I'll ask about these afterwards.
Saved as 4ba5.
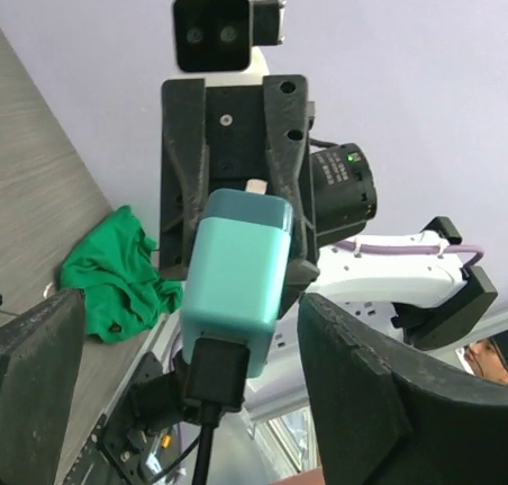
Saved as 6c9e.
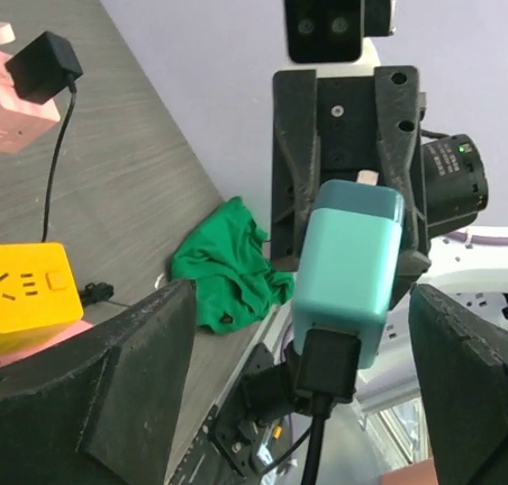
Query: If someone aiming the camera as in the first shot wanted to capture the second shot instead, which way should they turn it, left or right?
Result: left
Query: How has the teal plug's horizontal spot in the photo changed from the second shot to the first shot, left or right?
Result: left
